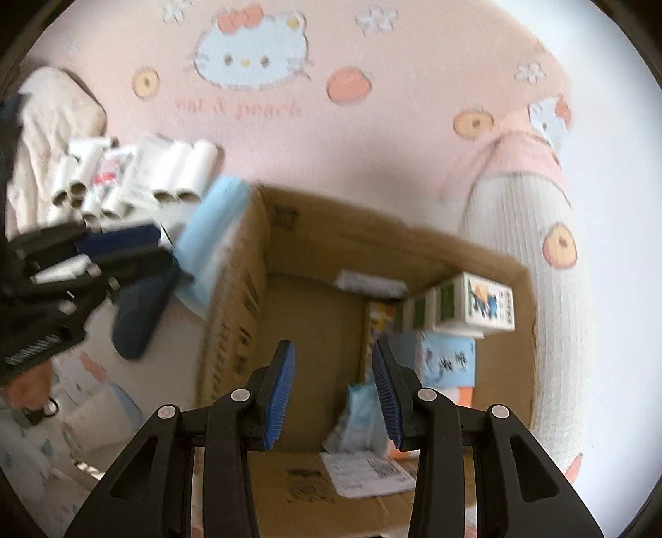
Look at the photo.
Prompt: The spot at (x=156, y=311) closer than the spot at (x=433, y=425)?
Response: no

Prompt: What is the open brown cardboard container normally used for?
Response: It is normally used for storing or shipping items.

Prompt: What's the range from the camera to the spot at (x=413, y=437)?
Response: approximately 59mm

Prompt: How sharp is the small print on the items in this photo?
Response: Blurry and hard to read.

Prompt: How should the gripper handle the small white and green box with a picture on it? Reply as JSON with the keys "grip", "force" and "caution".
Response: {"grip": "pinch it by two opposite sides", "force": "light", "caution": "avoid crushing it or knocking the items beside it"}

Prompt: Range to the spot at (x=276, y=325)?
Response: approximately 289mm

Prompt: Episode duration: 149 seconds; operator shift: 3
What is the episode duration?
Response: 149 seconds

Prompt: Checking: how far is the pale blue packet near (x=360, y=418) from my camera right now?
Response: approximately 253mm

